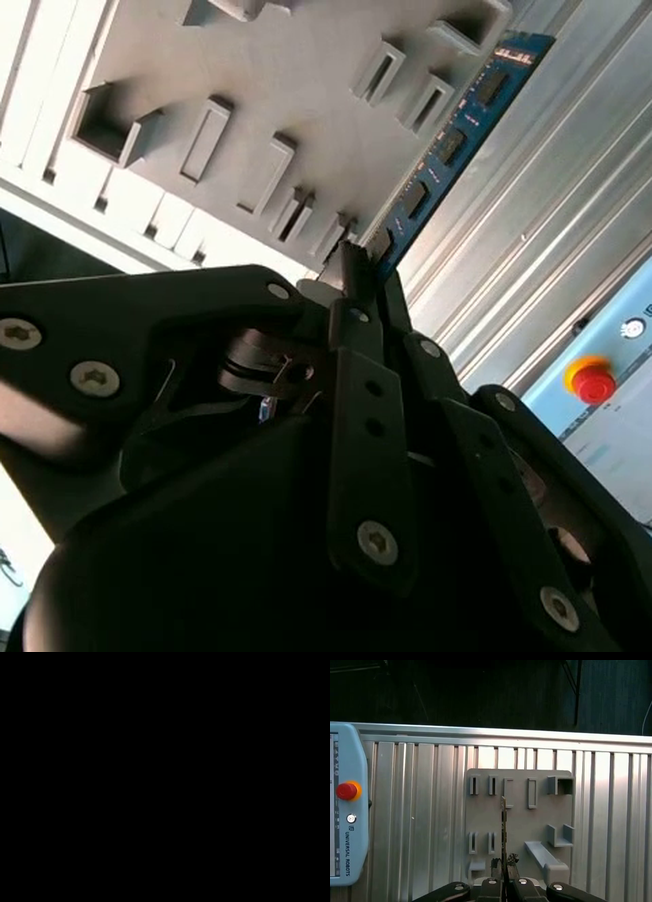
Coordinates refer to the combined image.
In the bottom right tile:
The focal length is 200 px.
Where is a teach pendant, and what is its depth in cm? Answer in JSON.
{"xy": [345, 811], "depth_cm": 35.4}
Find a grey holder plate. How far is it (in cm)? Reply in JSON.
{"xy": [521, 836], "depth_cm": 39.1}
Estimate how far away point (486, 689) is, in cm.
120.3
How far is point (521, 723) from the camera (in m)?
1.204
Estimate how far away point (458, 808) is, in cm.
39.3
